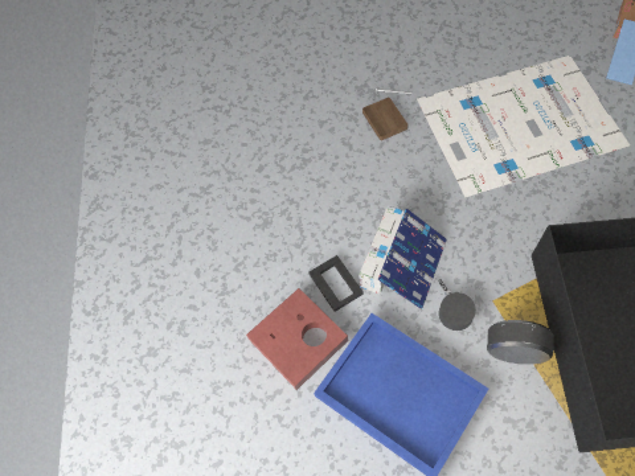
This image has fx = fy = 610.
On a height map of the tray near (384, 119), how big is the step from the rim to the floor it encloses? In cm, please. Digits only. 0.8
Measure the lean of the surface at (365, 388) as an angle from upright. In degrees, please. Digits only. 90
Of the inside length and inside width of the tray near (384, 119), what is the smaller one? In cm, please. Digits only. 5.1
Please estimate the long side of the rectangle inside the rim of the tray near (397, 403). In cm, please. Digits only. 17.1
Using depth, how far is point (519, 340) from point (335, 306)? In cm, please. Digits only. 26.1
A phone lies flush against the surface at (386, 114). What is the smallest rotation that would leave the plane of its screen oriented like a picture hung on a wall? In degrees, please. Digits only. 89
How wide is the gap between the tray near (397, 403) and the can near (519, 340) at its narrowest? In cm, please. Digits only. 3.9
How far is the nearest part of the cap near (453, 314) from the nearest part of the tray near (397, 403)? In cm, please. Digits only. 4.8
